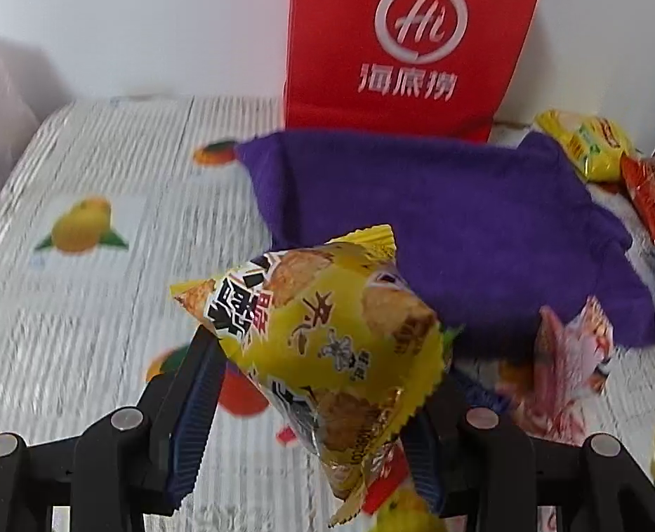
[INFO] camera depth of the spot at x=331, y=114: 40.0 cm.
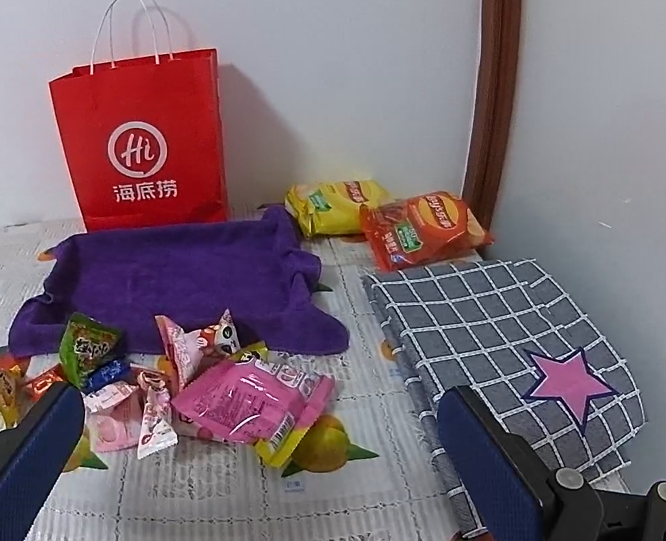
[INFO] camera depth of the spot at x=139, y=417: 33.1 cm.
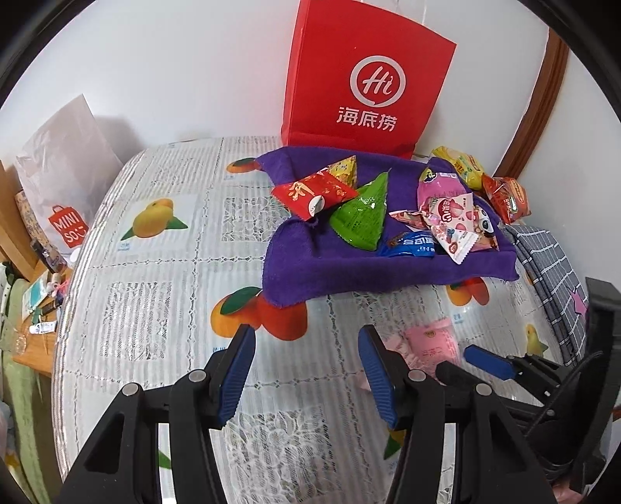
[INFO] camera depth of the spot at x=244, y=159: 33.9 cm.
